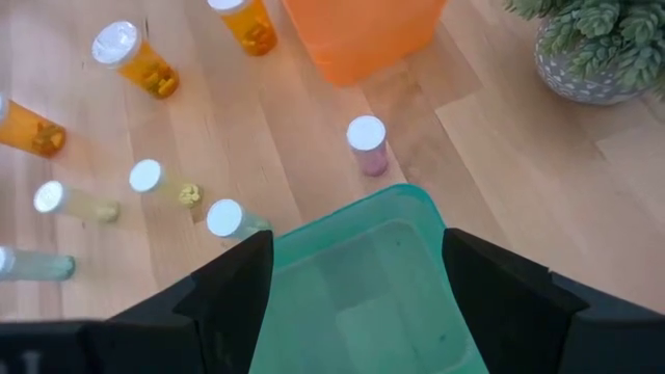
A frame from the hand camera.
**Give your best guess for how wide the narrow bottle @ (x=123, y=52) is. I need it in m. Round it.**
0.04 m

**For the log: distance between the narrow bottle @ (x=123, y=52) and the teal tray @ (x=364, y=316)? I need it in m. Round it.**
0.30 m

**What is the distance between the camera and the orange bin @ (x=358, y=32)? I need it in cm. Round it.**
25 cm

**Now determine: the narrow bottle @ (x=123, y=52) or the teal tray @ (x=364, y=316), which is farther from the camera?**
the narrow bottle

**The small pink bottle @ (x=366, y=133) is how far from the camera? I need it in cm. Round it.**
23 cm

